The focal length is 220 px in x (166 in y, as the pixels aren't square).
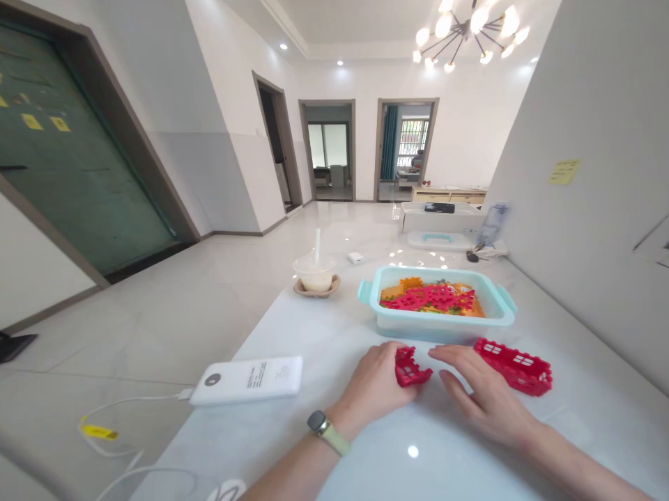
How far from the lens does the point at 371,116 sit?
3.201m

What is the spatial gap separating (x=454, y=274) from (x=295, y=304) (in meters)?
0.396

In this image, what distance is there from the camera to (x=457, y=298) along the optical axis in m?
0.398

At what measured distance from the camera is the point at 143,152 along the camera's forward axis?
2.091 m

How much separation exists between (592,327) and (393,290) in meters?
0.429

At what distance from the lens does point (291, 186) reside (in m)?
3.987

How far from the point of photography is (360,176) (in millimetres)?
3898

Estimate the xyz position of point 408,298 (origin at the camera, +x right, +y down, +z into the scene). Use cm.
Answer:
(15.3, 13.2, 42.9)

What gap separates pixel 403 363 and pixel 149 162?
280.5cm

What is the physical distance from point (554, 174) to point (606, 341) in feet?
1.736

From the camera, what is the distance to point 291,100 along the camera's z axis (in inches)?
119.15

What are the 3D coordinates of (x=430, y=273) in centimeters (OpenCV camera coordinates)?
(23.5, 7.5, 50.0)

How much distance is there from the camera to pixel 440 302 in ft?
1.316

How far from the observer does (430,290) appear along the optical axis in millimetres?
427

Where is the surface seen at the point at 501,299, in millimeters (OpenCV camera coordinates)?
(302, 119, 354)

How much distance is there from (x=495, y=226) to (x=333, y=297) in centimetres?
68.3

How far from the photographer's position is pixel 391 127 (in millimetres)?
5839
